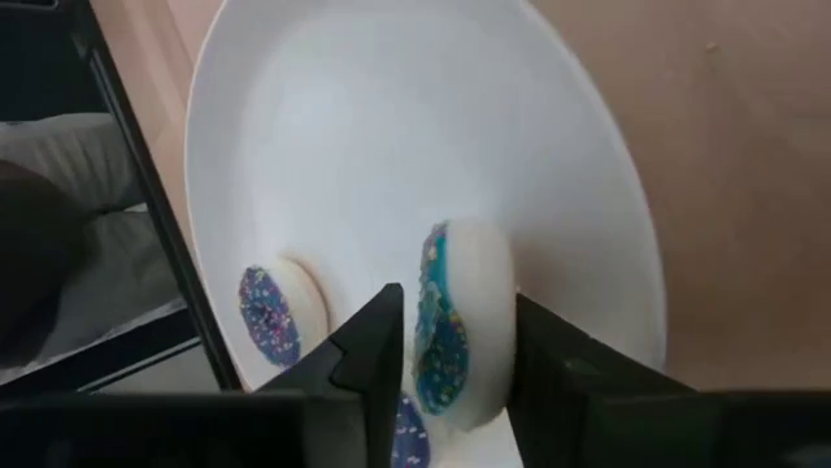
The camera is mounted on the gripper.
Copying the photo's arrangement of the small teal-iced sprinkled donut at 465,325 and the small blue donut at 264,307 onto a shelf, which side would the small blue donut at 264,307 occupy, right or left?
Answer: left
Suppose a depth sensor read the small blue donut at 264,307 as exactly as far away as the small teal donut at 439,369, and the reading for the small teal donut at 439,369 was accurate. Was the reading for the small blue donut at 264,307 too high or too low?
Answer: too low
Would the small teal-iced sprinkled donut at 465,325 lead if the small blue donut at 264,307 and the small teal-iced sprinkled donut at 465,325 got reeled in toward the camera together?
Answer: yes
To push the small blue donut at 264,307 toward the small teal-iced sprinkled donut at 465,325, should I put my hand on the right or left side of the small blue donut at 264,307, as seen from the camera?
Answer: left
